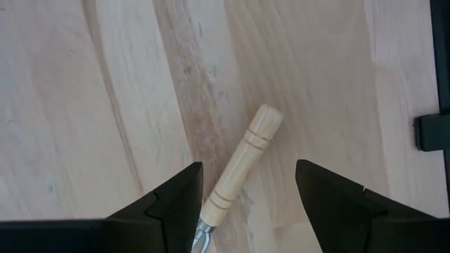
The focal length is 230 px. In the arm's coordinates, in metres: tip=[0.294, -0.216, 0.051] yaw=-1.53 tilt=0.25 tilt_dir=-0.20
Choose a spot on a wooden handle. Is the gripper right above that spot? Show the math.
Wooden handle: at (268, 119)
Going straight down, the gripper lands at: (239, 152)
Error right in the image ≈ 0.018 m
Error up in the image ≈ 0.021 m
Image right, in the arm's axes = (cos(yaw), sin(yaw)) = (cos(-1.53), sin(-1.53)) = (0.041, -0.999)
Image up, in the arm's axes = (-sin(yaw), cos(yaw)) = (0.999, 0.041)
Move = error right · image right + error up · image up = 0.018 · (0.041, -0.999) + 0.021 · (0.999, 0.041) = (0.022, -0.017) m
Goal = tip + move = (0.294, -0.216) + (0.022, -0.017) = (0.316, -0.233) m
Distance to move = √(0.022² + (-0.017)²) = 0.028 m
Lined up (within 0.02 m)? 0.028 ≥ 0.02, so no
